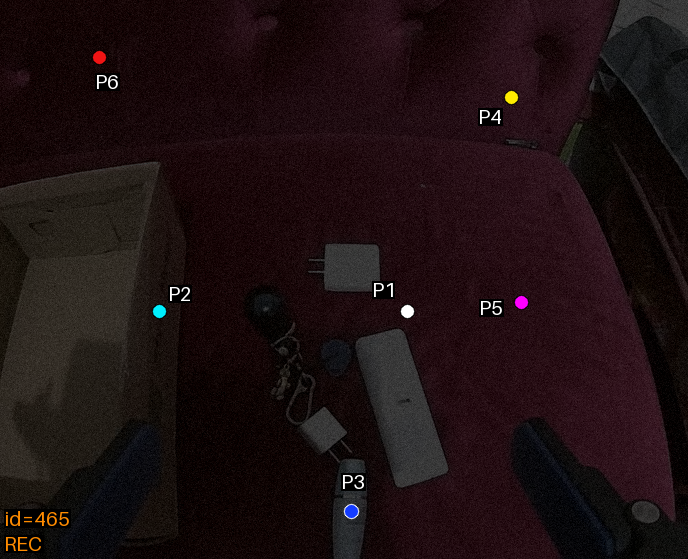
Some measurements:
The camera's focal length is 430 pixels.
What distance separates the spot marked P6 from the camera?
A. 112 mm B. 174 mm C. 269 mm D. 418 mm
D. 418 mm

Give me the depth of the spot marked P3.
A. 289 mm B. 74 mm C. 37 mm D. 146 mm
A. 289 mm

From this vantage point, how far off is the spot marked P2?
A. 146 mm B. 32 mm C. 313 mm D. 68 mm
C. 313 mm

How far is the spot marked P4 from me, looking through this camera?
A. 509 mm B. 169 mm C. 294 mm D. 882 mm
A. 509 mm

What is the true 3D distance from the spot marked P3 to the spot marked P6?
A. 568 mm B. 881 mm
A. 568 mm

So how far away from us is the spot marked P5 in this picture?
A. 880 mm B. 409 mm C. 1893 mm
B. 409 mm

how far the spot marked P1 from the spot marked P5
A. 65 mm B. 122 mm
B. 122 mm

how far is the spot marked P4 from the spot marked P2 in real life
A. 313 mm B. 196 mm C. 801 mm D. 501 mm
D. 501 mm

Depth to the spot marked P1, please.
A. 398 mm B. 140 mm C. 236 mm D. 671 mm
A. 398 mm

